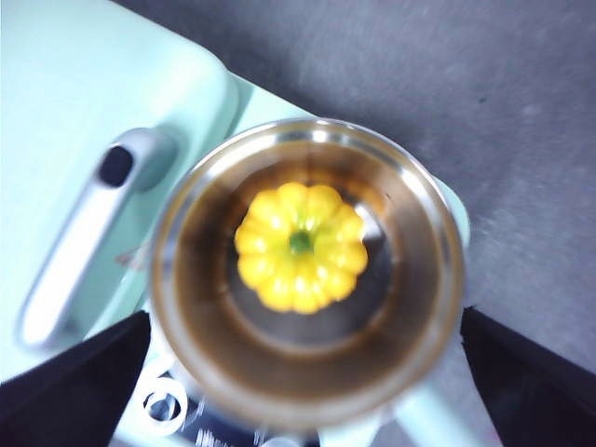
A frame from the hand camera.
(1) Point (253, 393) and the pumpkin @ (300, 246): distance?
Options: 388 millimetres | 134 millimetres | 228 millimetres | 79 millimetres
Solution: 79 millimetres
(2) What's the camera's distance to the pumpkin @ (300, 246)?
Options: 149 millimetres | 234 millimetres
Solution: 234 millimetres
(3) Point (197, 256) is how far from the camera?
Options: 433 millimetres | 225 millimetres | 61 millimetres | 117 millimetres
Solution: 225 millimetres
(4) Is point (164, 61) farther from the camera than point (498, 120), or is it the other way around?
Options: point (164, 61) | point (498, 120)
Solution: point (498, 120)
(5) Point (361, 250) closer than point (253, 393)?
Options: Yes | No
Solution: No
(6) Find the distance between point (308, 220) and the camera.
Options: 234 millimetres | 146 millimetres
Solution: 234 millimetres
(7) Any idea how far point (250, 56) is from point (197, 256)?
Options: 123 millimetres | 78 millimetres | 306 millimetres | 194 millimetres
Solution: 194 millimetres
